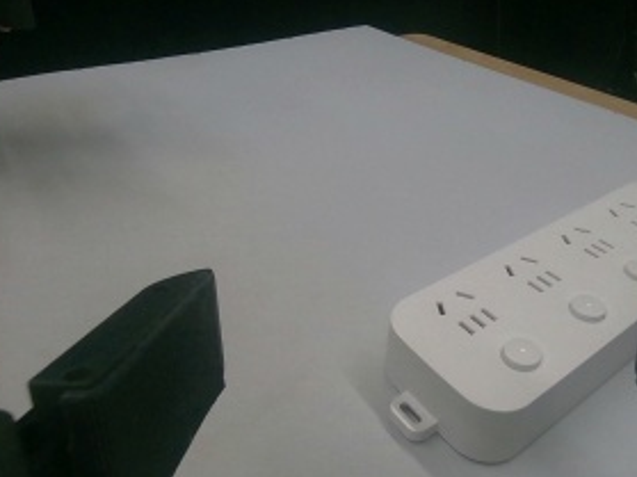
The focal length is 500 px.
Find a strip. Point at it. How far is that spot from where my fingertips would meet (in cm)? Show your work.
Where the fingertips would meet: at (415, 288), depth ≈ 11.2 cm
Strip: at (565, 304), depth ≈ 20.7 cm
Ahead = object depth − fingertip depth = 20.7 − 11.2 = 9.5 cm
Right of the fingertips ≈ 7.0 cm
Down from the fingertips ≈ 1.2 cm
Distance = √(ahead² + right² + down²) = √(9.5² + 7.0² + 1.2²) = 11.9 cm
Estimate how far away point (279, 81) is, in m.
0.52
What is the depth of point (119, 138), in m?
0.40
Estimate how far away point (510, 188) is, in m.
0.35
